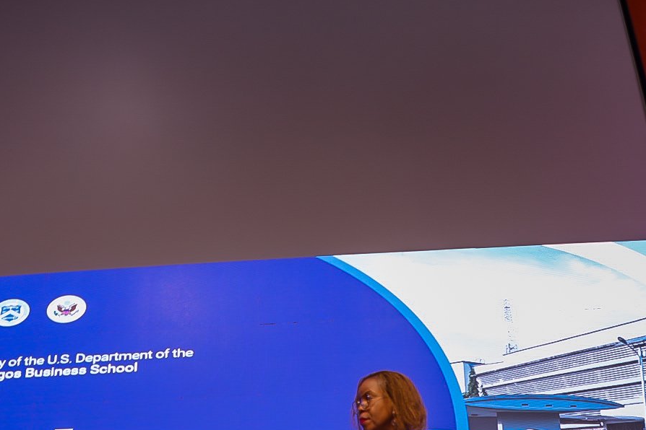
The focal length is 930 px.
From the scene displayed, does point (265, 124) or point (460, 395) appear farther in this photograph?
point (265, 124)

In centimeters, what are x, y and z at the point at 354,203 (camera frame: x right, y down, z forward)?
(14, -5, 418)

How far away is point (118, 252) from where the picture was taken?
163 inches

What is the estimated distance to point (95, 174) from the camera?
438cm

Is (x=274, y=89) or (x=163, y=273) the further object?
(x=274, y=89)

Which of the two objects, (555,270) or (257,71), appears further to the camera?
(257,71)

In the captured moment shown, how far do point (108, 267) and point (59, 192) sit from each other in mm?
484

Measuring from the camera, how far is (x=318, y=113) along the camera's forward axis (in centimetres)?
446

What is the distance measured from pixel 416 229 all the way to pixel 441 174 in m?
0.31

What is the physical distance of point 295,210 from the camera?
4198 mm

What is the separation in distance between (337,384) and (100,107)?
1.98 metres

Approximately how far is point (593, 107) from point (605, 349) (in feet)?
4.42

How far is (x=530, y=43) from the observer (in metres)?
4.58

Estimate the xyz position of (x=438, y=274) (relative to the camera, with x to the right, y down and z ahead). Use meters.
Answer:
(0.45, 0.24, 3.68)

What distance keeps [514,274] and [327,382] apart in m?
0.85

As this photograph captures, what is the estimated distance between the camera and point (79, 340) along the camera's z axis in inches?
145

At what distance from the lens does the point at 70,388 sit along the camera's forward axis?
3.59 meters

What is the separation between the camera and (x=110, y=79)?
4.67 m

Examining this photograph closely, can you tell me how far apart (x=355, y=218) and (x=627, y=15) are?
1696mm

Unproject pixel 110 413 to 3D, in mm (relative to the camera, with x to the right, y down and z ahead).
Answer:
(-830, 772, 3536)

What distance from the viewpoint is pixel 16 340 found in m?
3.70
